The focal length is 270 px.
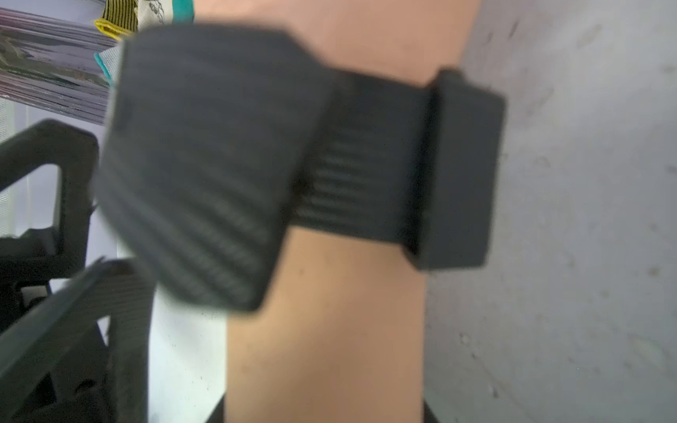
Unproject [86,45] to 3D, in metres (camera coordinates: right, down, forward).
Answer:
(-0.268, -0.164, 0.256)

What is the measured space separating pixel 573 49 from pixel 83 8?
2.628 ft

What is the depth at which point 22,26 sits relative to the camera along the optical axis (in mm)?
223

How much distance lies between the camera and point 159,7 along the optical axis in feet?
0.723

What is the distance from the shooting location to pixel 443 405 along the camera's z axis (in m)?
0.090

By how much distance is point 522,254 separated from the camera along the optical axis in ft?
0.246

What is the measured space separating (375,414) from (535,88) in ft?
0.262

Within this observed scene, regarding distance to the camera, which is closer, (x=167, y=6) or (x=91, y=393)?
(x=91, y=393)

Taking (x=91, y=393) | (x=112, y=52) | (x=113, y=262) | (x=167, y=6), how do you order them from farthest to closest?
1. (x=112, y=52)
2. (x=167, y=6)
3. (x=91, y=393)
4. (x=113, y=262)

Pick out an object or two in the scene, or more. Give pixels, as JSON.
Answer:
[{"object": "watch", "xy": [312, 158]}]

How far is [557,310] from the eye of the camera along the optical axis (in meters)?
0.071

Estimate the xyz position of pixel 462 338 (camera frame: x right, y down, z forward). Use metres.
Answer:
(0.037, 0.036, 0.086)

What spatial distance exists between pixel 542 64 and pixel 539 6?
0.014 metres

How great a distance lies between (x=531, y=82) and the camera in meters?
0.071

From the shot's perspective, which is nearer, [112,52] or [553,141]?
[553,141]

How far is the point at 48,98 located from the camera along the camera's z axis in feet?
0.815

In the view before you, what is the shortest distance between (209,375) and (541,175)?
252 millimetres

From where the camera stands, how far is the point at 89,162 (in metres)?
0.093
